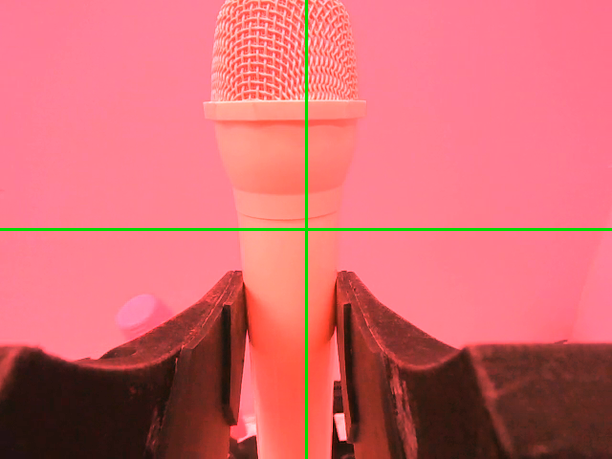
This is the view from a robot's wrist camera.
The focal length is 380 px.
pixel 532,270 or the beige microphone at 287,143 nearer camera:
beige microphone at 287,143
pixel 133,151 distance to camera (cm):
34.9
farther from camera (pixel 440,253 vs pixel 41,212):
pixel 440,253
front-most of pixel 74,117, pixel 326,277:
pixel 326,277
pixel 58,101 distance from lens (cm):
31.6
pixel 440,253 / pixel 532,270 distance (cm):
14.5
